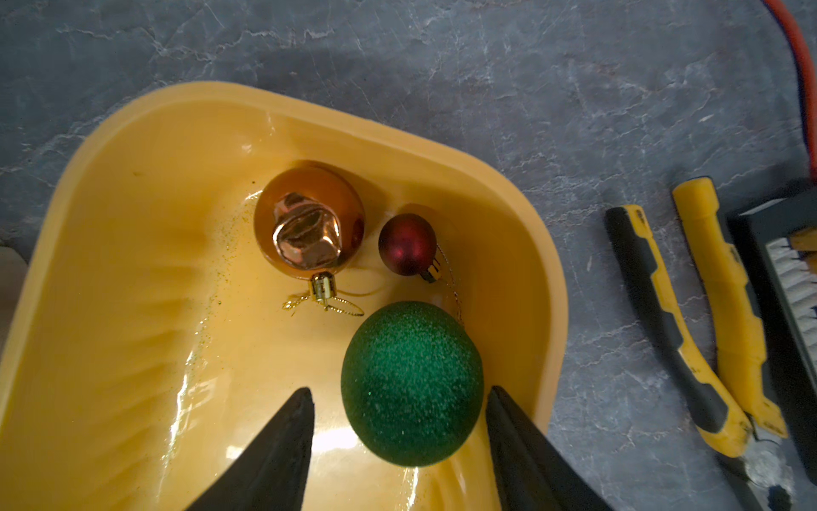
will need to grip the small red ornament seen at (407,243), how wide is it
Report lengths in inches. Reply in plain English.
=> The real width of the small red ornament seen at (407,243) is roughly 1.0 in.
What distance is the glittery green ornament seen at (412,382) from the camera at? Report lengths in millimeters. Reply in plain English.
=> From the lens, the glittery green ornament seen at (412,382) is about 92 mm away.
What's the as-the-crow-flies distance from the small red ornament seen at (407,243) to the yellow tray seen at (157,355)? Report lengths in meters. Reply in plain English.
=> The small red ornament seen at (407,243) and the yellow tray seen at (157,355) sit about 0.124 m from each other.
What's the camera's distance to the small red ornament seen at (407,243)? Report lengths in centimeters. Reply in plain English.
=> Relative to the camera, the small red ornament seen at (407,243) sits at a depth of 12.3 cm.
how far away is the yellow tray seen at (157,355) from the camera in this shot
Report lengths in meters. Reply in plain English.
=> From the lens, the yellow tray seen at (157,355) is about 0.130 m away.
